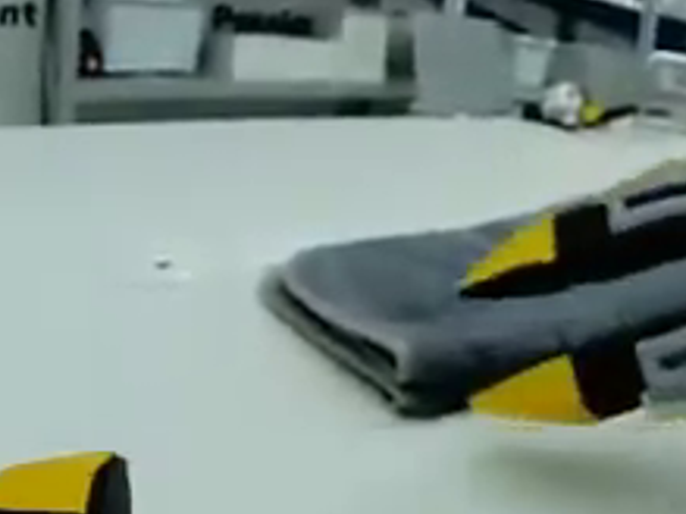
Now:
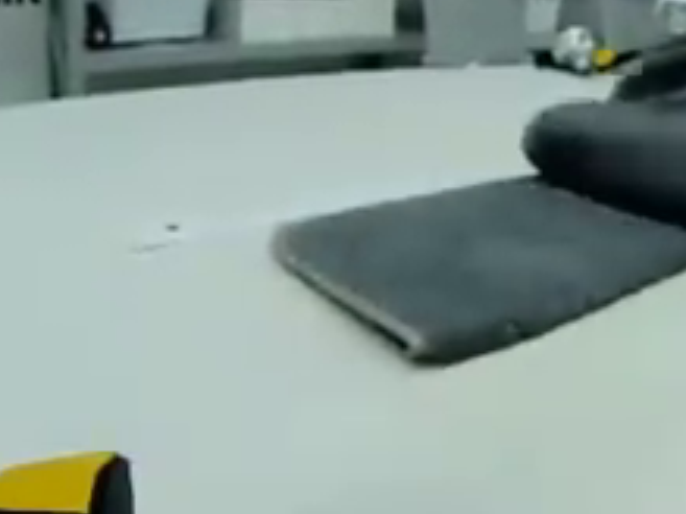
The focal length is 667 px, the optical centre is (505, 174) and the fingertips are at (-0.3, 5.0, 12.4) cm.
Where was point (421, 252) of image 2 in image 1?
[413, 295]
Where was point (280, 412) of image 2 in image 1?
[272, 445]
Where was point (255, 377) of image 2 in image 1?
[247, 410]
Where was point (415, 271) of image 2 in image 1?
[406, 312]
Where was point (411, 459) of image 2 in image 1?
[403, 496]
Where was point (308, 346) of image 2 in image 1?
[300, 382]
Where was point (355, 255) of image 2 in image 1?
[347, 295]
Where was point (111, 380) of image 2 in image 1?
[103, 404]
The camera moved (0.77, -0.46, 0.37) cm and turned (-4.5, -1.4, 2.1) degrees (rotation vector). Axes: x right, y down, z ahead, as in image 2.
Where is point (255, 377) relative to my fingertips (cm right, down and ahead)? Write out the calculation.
In image 1: (247, 410)
Lens distortion: significant, but it mostly cancels in the depth
With the camera's turn undone = (247, 410) rotated by (4.5, 1.4, -2.1) degrees = (279, 359)
Shift in x = 279 - 255 = 24 px
Pixels from centre = 279 - 505 = -226 px
Depth = (focal length * move right - pixels from centre * move ahead) / shift = (667 * 0.77 - (-226) * 0.37) / 24 = (513.59 - (-83.62)) / 24 = 597.21 / 24 = 24.9 cm
Right of the camera ~ -10.2 cm
Down from the camera ~ 8.3 cm
Offset = (right, down, depth) - fingertips = (-10.2, 8.3, 24.9) - (-0.3, 5.0, 12.4) = (-9.9, 3.3, 12.5) cm
Between the fingers? no
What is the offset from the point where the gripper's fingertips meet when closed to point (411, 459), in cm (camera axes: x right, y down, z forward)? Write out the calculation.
In image 1: (403, 496)
Lens distortion: too large to triangulate
Depth by eye ~ 20.7 cm
Right of the camera ~ -3.1 cm
Down from the camera ~ 9.5 cm
Offset = (right, down, depth) - fingertips = (-3.1, 9.5, 20.7) - (-0.3, 5.0, 12.4) = (-2.8, 4.5, 8.3) cm
Between the fingers? no
